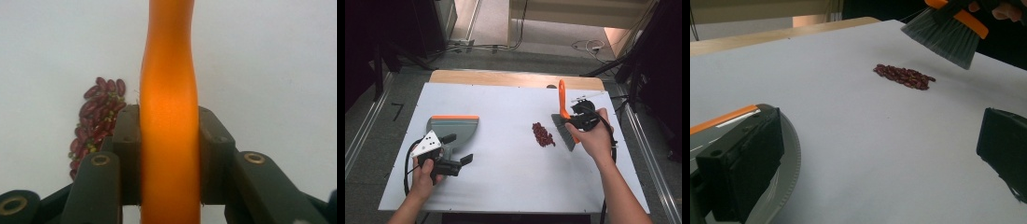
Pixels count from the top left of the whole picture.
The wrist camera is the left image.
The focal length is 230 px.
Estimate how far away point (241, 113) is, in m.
0.201
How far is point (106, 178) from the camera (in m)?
0.066
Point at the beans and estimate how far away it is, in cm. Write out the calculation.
Position in the image: (97, 122)
Endpoints: (70, 173), (114, 81)
Span in pixels = sqrt((114 - 70)^2 + (173 - 81)^2) = 102 px
Actual span: about 9.2 cm
Distance = focal length * actual span / span in pixels = 230 * 9.2 / 102 = 20.7 cm
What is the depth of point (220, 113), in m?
0.203
